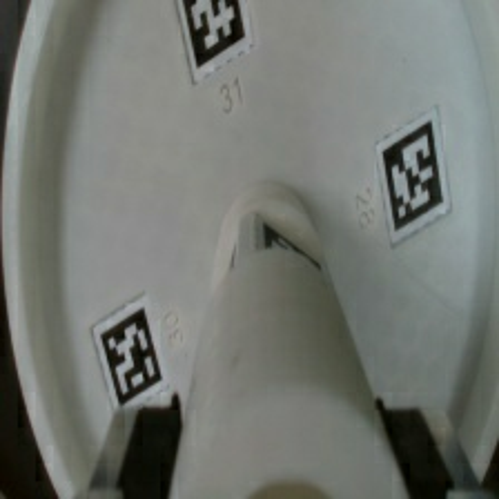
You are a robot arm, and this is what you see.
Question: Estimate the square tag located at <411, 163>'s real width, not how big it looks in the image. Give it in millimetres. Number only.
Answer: 25

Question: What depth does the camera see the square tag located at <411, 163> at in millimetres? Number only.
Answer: 143

